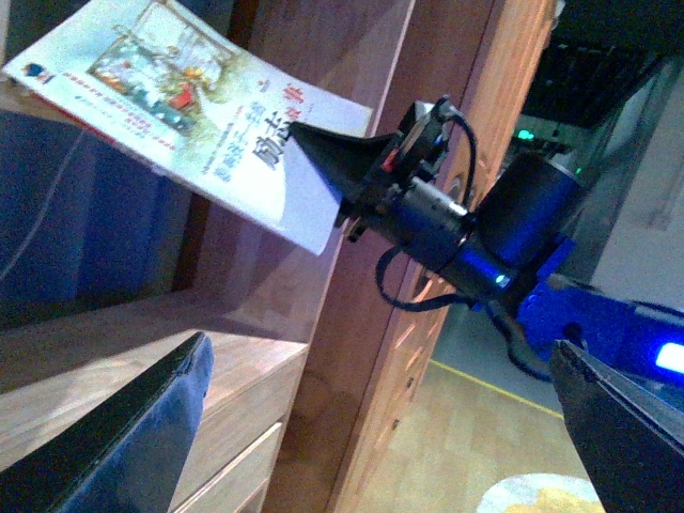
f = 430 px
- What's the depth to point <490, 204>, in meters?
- 0.340m
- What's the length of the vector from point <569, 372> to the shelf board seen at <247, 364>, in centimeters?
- 61.8cm
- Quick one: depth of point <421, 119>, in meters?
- 0.323m
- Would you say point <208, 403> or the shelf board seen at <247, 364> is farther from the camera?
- The shelf board seen at <247, 364>
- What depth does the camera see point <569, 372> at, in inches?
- 3.7in
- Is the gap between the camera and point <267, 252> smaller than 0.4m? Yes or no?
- No
